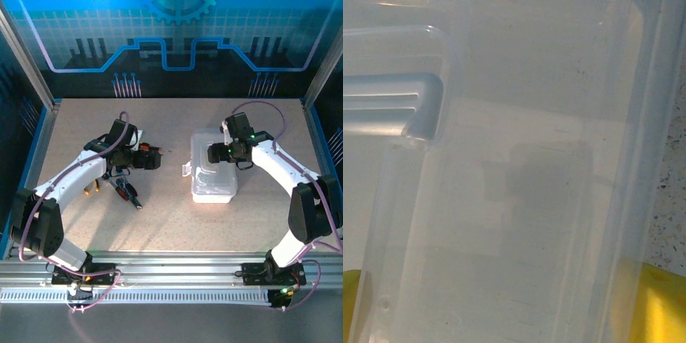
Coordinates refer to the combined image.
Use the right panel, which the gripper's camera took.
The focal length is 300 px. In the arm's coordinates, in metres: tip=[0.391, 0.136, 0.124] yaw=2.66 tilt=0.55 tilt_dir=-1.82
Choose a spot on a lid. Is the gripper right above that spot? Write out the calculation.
Lid: pixel (491, 176)
Where the gripper would land: (510, 234)
Error right in the picture ≈ -0.013 m
Error up in the picture ≈ 0.040 m
Picture right, in the arm's axes = (cos(yaw), sin(yaw)) = (cos(2.66), sin(2.66)) = (-0.886, 0.463)
Picture up, in the arm's axes = (-sin(yaw), cos(yaw)) = (-0.463, -0.886)
Move = error right * picture right + error up * picture up = -0.013 * (-0.886, 0.463) + 0.040 * (-0.463, -0.886) = (-0.007, -0.041) m
Target = tip + move = (0.391, 0.136) + (-0.007, -0.041) = (0.384, 0.095) m
Distance to move = sqrt((-0.007)^2 + (-0.041)^2) = 0.042 m
Lined up (within 0.02 m)? 0.042 >= 0.02, so no
